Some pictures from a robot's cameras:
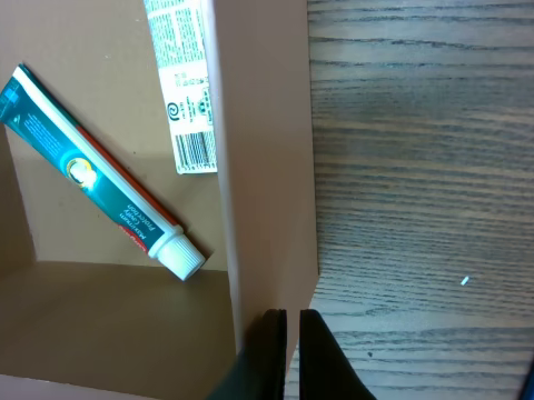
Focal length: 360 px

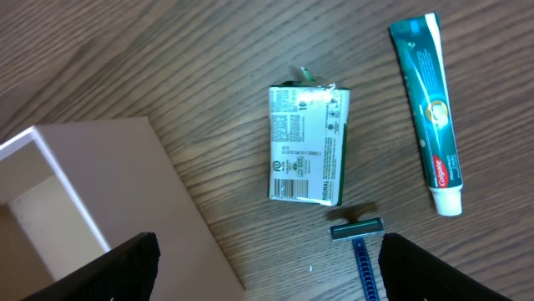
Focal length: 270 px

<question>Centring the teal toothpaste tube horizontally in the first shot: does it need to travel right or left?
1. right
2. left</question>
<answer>1</answer>
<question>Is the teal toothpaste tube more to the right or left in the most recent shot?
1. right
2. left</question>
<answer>1</answer>
